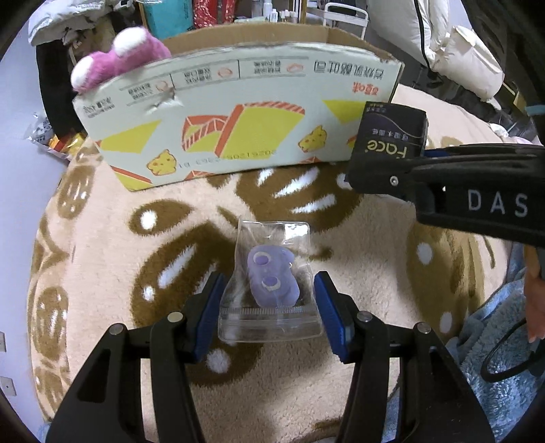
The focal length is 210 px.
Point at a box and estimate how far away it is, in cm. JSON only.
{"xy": [273, 94], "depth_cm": 12.0}
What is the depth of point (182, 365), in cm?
5.2
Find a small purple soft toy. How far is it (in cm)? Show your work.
Pixel: (273, 283)
Edges: (249, 279), (292, 273)
Size in the image = √((292 - 249)² + (279 - 273)²) = 43 px
Actual size ≈ 2.3 cm
Distance = focal length × actual size / size in the image = 210 × 2.3 / 43 = 11.2 cm
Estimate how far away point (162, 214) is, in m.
0.167
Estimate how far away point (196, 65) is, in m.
0.090
